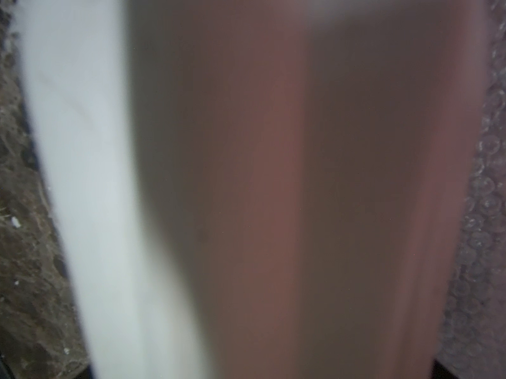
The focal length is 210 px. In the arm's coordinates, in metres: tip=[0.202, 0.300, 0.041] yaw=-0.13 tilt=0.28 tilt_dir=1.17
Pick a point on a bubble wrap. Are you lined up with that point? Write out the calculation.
Bubble wrap: pixel (502, 334)
Spot straight below the gripper: (258, 278)
Offset right in the picture ~ 0.160 m
Offset up in the picture ~ -0.042 m
Picture right, in the arm's axes = (cos(yaw), sin(yaw)) = (cos(-0.13), sin(-0.13)) = (0.992, -0.130)
Picture up, in the arm's axes = (-sin(yaw), cos(yaw)) = (0.130, 0.992)
Move = offset right * picture right + offset up * picture up = 0.160 * (0.992, -0.130) + (-0.042) * (0.130, 0.992) = (0.153, -0.062) m
Goal = tip + move = (0.202, 0.300) + (0.153, -0.062) = (0.355, 0.238) m
Distance to move = sqrt(0.153**2 + (-0.062)**2) = 0.165 m
Lined up (within 0.02 m)? 0.165 >= 0.02, so no
